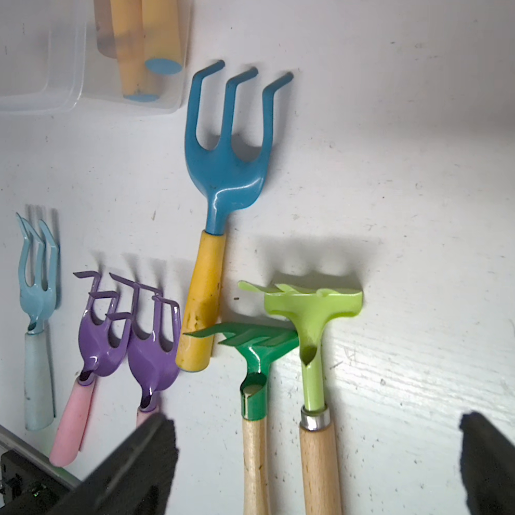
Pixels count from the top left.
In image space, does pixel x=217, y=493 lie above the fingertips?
No.
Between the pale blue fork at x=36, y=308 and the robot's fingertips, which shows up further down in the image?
In the image, the robot's fingertips appear further down.
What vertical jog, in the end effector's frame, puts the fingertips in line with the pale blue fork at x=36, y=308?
Shift 15.1 cm down.
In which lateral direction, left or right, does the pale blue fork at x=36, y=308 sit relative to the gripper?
Pretty sure it's left.
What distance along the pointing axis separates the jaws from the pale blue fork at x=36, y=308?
23.9 cm from the fingertips.
